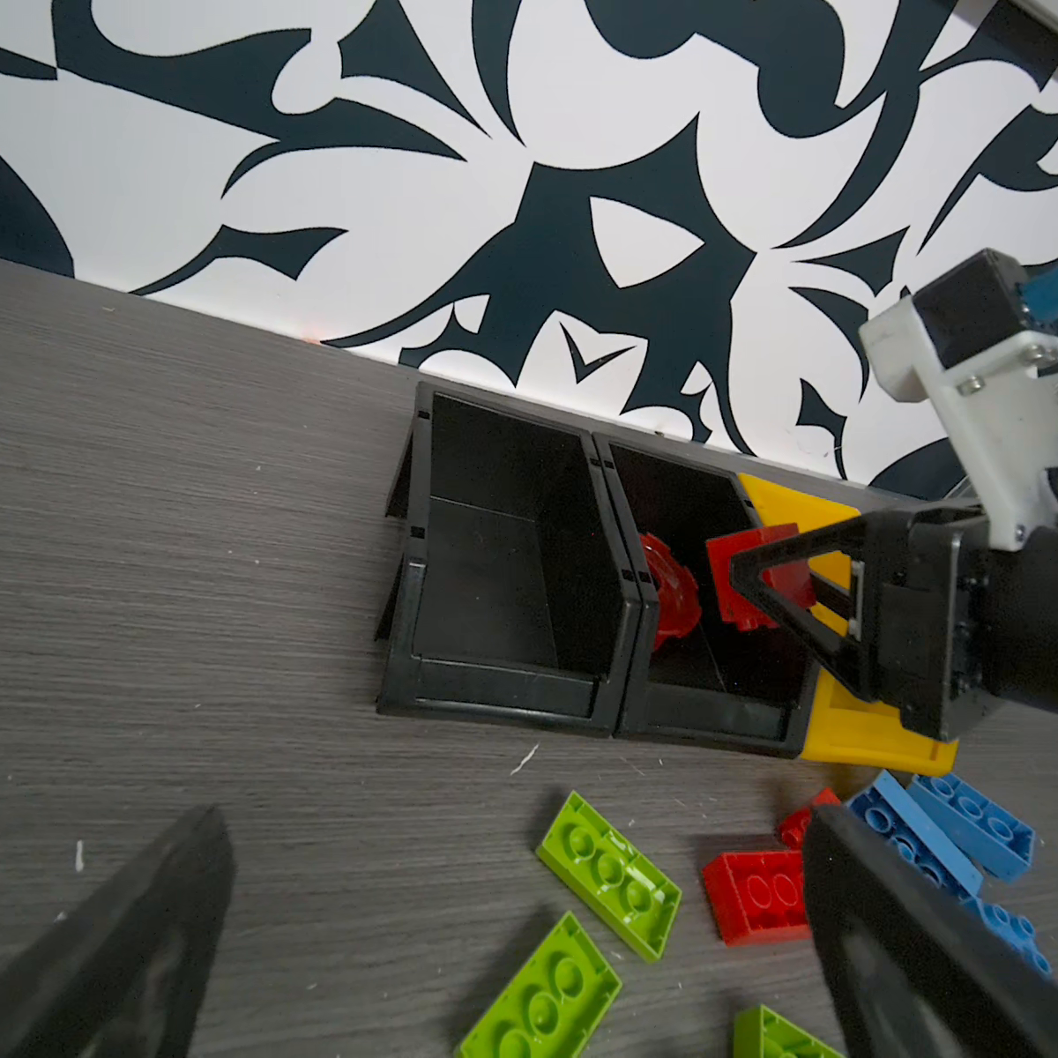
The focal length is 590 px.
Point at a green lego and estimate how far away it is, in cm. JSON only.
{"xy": [584, 850], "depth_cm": 27.6}
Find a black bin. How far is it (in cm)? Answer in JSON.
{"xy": [514, 600], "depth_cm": 38.1}
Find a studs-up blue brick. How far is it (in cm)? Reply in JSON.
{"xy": [978, 824], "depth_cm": 36.1}
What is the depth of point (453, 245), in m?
0.52
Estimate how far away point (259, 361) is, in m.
0.47
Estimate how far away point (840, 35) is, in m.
0.46
